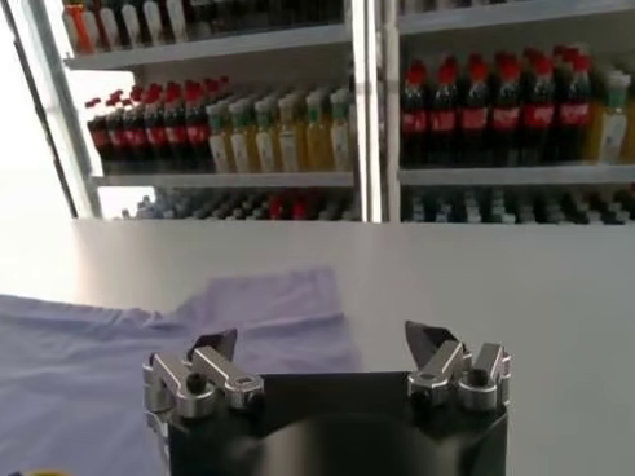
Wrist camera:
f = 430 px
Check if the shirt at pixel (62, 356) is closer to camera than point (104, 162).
yes
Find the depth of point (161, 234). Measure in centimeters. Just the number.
67.9
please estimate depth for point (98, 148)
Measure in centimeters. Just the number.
135.5
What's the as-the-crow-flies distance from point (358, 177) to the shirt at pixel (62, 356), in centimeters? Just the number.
75.8
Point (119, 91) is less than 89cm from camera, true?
no
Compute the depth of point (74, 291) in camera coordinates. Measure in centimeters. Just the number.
53.6
